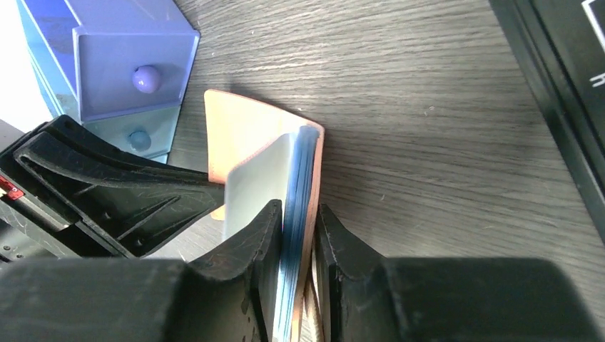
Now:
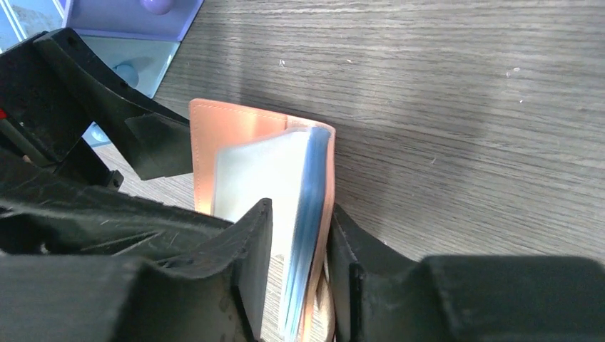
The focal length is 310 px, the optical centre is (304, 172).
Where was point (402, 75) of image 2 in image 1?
[342, 119]
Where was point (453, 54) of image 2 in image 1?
[377, 97]
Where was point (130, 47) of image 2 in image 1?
[136, 115]
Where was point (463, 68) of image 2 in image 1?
[388, 109]
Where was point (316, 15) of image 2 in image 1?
[268, 71]
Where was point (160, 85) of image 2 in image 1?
[173, 138]
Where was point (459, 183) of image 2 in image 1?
[408, 218]
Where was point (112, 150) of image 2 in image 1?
hidden
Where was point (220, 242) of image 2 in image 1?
on the gripper
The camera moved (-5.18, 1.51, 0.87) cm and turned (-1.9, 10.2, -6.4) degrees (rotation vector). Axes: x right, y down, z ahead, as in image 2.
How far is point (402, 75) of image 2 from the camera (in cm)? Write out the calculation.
In image 1: (342, 119)
Lens distortion: small
Without the rotation = (342, 119) rotated by (1.9, -10.2, 6.4) degrees = (293, 110)
Disparity in x = 293 − 402 = -109 px
Pixels from centre = 293 − 304 = -11 px
Depth = (focal length × move right − pixels from centre × move ahead) ÷ disparity = (310 × (-5.18) − (-11) × 0.87) ÷ (-109) = (-1605.8 − (-9.57)) ÷ (-109) = -1596.23 ÷ (-109) = 14.6 cm
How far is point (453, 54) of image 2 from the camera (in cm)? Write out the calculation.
In image 1: (377, 97)
Lens distortion: small
Without the rotation = (377, 97) rotated by (1.9, -10.2, 6.4) degrees = (329, 94)
Disparity in x = 329 − 453 = -124 px
Pixels from centre = 329 − 304 = 25 px
Depth = (focal length × move right − pixels from centre × move ahead) ÷ disparity = (310 × (-5.18) − 25 × 0.87) ÷ (-124) = (-1605.8 − 21.75) ÷ (-124) = -1627.55 ÷ (-124) = 13.1 cm
